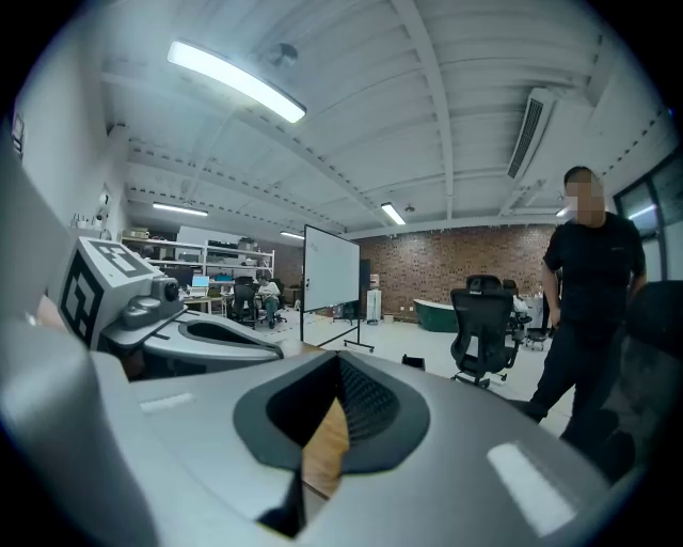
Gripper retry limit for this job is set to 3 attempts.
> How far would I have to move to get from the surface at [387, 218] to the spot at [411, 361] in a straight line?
In the real scene, the surface at [387, 218] and the spot at [411, 361] are separated by 4.34 m, point to point.
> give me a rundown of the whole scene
A wide fisheye view looks out over grey gripper hardware, with a second similar device carrying black-and-white markers on the left. Behind it is a bright room with a whiteboard on wheels, office chairs, shelving and a brick wall. Someone in a black T-shirt stands on the right, and there are people at desks in the back left.
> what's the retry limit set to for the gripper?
3 attempts
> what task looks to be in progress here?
No clear manipulation task is visible; the gripper isn't obviously working on anything while a person stands nearby.
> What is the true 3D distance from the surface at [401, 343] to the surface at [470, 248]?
The surface at [401, 343] and the surface at [470, 248] are 2.92 m apart.
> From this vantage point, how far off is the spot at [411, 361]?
Measured from the camera, the spot at [411, 361] is 0.56 m away.
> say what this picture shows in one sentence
A fisheye view over a grey gripper into a workshop-style office, with a person in dark clothes standing on the right.
